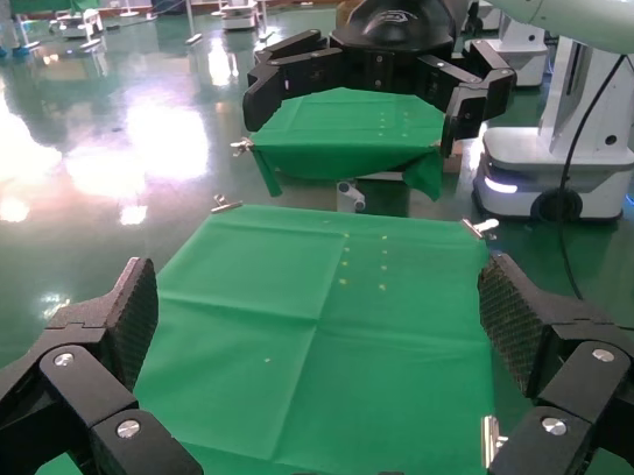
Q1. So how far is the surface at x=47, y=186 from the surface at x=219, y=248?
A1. Approximately 71.5 in

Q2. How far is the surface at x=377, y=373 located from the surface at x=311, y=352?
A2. Approximately 4.1 in

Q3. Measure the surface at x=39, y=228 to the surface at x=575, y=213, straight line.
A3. Approximately 88.3 in

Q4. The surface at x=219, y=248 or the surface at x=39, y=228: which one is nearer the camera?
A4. The surface at x=219, y=248

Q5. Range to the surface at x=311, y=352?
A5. Approximately 30.8 in

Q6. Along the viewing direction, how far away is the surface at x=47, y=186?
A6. Approximately 94.4 in

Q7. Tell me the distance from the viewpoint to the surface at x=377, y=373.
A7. Approximately 29.8 in

